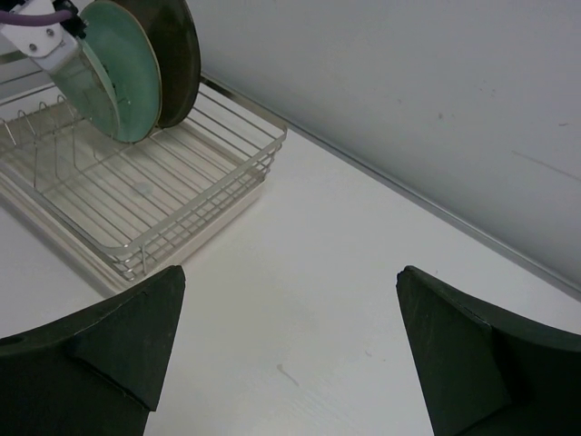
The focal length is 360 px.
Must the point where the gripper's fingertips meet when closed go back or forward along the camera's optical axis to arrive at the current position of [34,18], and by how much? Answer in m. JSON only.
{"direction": "forward", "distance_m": 0.153}

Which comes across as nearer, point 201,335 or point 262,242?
point 201,335

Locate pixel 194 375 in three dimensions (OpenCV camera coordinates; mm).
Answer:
(-120, 179, 416)

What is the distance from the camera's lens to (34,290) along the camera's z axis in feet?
1.459

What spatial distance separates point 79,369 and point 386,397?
436mm

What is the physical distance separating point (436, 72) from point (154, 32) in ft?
1.471

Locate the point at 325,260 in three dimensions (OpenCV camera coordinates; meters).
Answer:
(0.044, 0.058, 0.553)

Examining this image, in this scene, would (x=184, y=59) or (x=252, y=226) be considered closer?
(x=184, y=59)

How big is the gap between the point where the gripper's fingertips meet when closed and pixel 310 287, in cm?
37.7

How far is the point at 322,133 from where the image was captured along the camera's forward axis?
2.617 ft

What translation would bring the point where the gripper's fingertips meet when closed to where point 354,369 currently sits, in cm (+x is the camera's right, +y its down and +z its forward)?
(7.6, 16.6, 30.5)

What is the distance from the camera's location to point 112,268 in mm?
427

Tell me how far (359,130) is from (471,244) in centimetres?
31.3

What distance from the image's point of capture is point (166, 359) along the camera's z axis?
0.128 meters

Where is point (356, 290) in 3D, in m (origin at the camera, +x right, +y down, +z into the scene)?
(0.088, 0.100, 0.529)

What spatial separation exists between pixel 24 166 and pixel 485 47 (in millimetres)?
720

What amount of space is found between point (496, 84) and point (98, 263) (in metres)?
0.637

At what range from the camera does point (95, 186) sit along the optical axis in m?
0.542

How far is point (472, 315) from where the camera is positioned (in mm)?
90

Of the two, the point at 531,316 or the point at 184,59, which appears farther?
the point at 531,316

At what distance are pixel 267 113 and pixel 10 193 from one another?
1.268 ft

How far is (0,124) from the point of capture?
0.556 meters

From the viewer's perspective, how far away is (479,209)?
2.238ft

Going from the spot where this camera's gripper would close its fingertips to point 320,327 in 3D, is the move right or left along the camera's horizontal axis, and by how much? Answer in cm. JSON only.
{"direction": "right", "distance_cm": 3.4}

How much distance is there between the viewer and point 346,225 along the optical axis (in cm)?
60.6

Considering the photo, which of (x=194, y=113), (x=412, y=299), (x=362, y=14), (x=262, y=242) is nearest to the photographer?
(x=412, y=299)

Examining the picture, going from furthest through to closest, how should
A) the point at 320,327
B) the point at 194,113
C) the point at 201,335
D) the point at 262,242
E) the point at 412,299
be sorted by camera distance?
the point at 194,113
the point at 262,242
the point at 320,327
the point at 201,335
the point at 412,299
